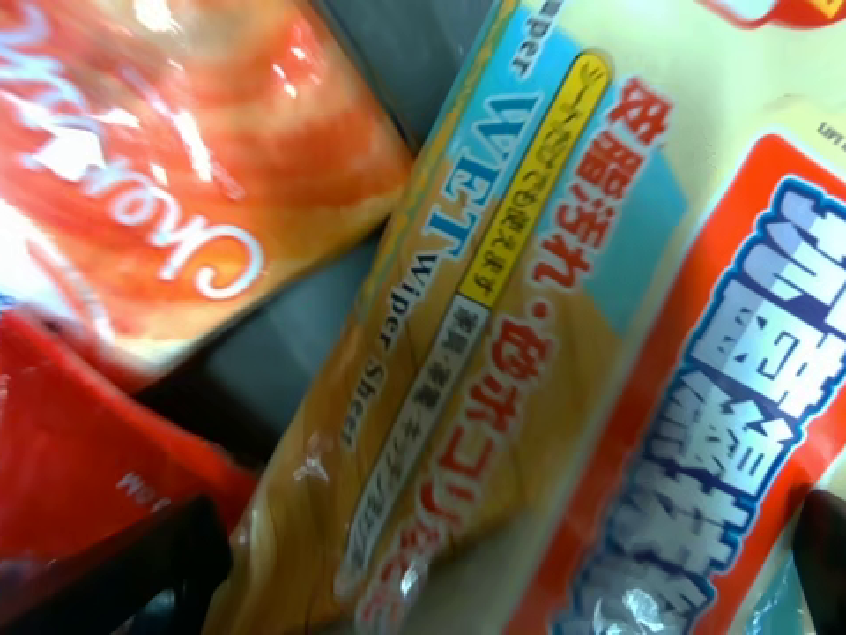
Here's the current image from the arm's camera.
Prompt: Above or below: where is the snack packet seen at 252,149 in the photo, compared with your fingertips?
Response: above

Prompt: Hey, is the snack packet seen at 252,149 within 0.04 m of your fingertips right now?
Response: no

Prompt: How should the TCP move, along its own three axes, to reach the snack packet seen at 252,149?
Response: 0.038 m left; 0.058 m up; 0.017 m forward

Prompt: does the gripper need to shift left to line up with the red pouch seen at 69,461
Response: yes

